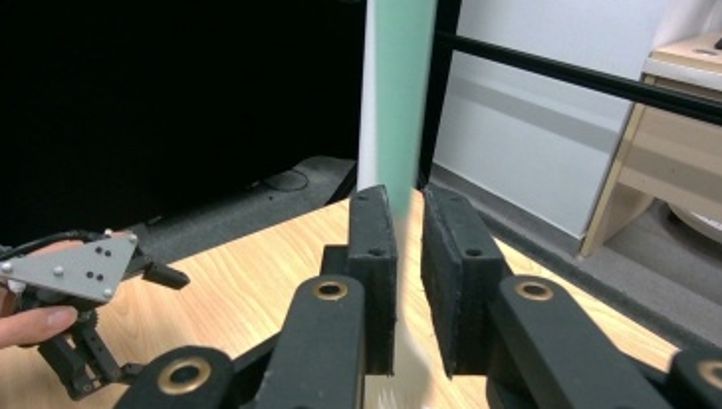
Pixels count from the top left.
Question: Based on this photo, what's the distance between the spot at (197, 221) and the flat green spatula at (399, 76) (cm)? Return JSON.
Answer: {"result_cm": 165}

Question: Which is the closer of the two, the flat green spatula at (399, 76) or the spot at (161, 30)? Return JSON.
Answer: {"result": "flat green spatula at (399, 76)"}

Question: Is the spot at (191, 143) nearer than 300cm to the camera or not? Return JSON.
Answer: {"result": true}

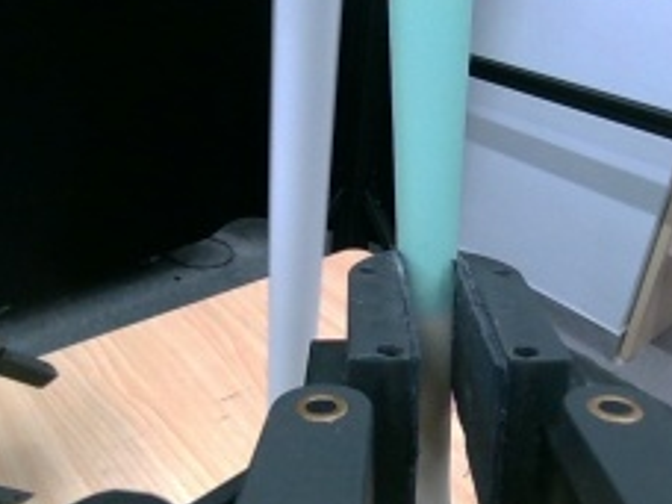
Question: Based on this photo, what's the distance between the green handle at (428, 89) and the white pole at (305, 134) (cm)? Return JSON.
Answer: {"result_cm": 11}

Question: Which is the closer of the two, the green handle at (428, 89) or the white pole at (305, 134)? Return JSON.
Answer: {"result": "green handle"}

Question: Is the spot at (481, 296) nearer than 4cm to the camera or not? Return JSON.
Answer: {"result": false}

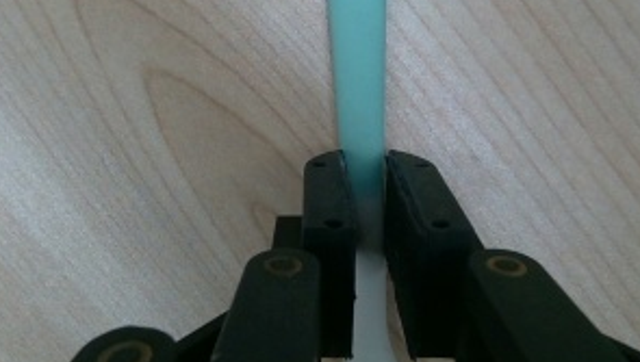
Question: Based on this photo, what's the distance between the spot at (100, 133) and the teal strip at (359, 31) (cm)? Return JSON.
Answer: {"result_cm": 6}

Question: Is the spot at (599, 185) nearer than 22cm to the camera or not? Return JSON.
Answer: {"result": true}

